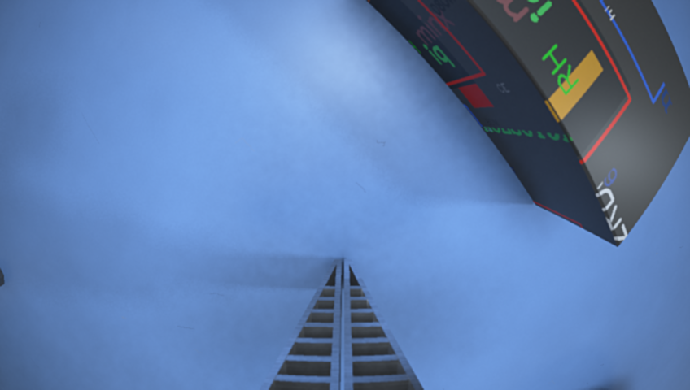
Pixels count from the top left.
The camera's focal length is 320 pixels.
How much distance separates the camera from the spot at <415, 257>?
about 4.9 in

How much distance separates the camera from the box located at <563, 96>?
about 2.3 in

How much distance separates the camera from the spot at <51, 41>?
about 3.8 in

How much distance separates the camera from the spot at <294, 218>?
about 4.7 in

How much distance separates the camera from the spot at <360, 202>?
about 4.6 in

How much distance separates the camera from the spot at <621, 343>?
about 5.8 in

